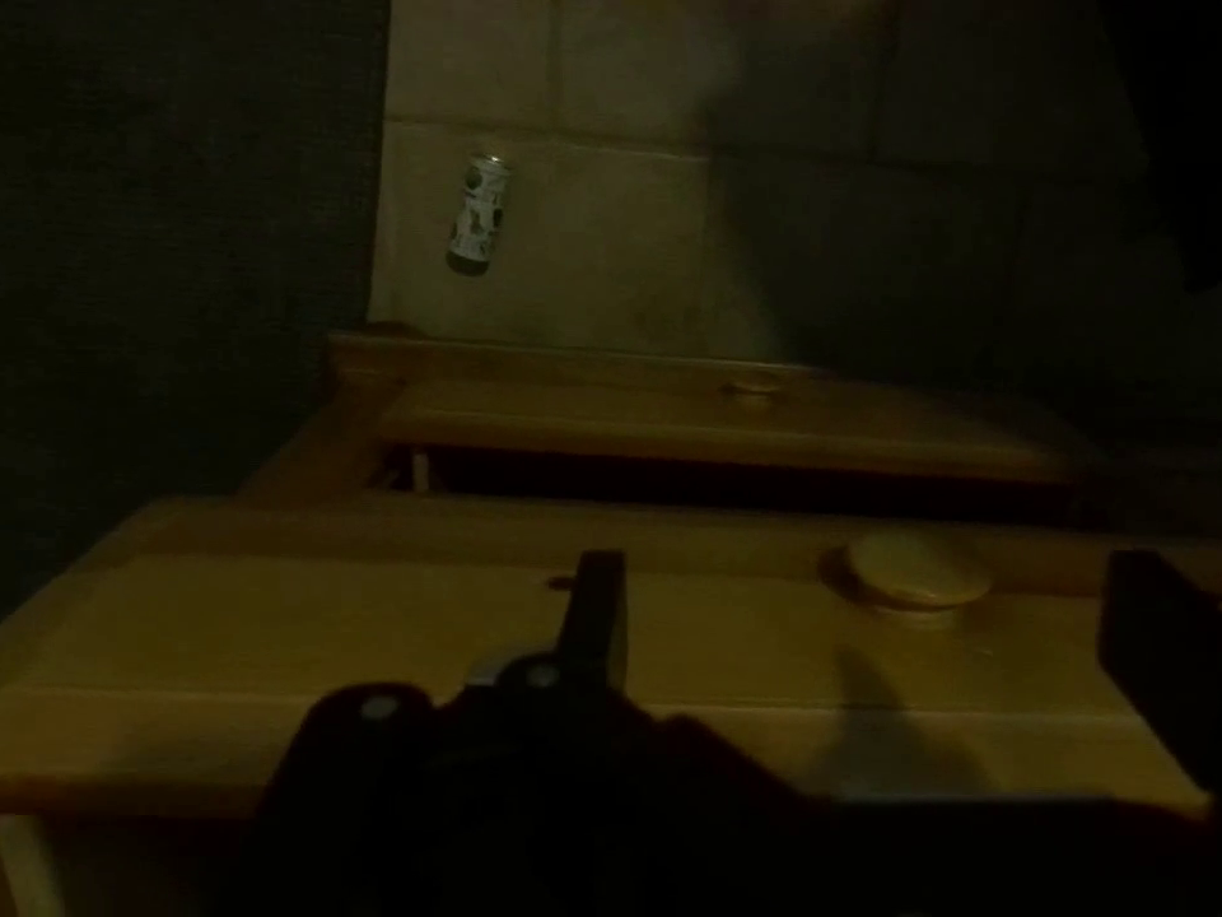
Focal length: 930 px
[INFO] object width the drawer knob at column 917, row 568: 4.0 centimeters
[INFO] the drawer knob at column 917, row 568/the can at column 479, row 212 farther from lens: the can
